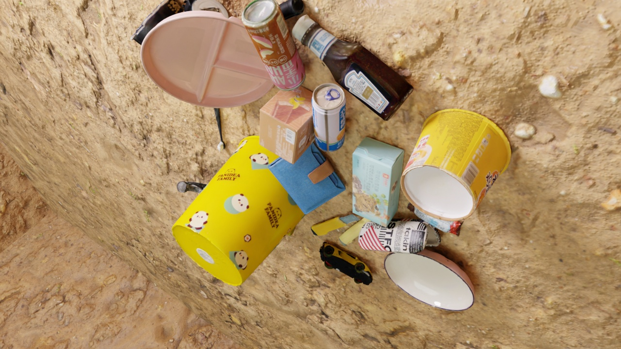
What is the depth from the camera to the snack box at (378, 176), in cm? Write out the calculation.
Opposite edges: (379, 141), (370, 220)
True size across the line of sight ≈ 14.6 cm
Apparent size = √((379 - 370)² + (220 - 141)²) = 80 px
Focal length ≈ 450 px
Distance = focal length × true size / apparent size = 450 × 14.6 / 80 = 82.1 cm
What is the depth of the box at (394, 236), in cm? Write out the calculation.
Opposite edges: (358, 236), (440, 236)
True size across the line of sight ≈ 16.1 cm
Apparent size = 440 - 358 = 82 px
Distance = focal length × true size / apparent size = 450 × 16.1 / 82 = 88.4 cm
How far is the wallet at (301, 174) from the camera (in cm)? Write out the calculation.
Opposite edges: (279, 157), (315, 209)
True size across the line of sight ≈ 12.5 cm
Apparent size = √((315 - 279)² + (209 - 157)²) = 63 px
Distance = focal length × true size / apparent size = 450 × 12.5 / 63 = 89.3 cm
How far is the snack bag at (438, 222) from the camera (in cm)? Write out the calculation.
Opposite edges: (407, 207), (461, 226)
True size across the line of sight ≈ 10.2 cm
Apparent size = √((461 - 407)² + (226 - 207)²) = 57 px
Distance = focal length × true size / apparent size = 450 × 10.2 / 57 = 80.5 cm
